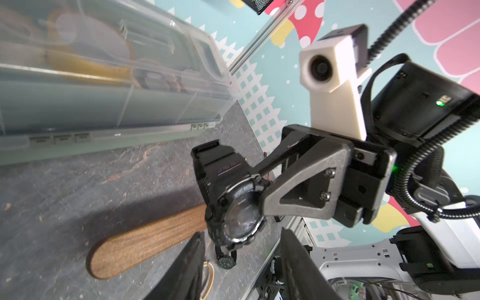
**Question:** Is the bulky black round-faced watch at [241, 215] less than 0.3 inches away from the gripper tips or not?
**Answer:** No.

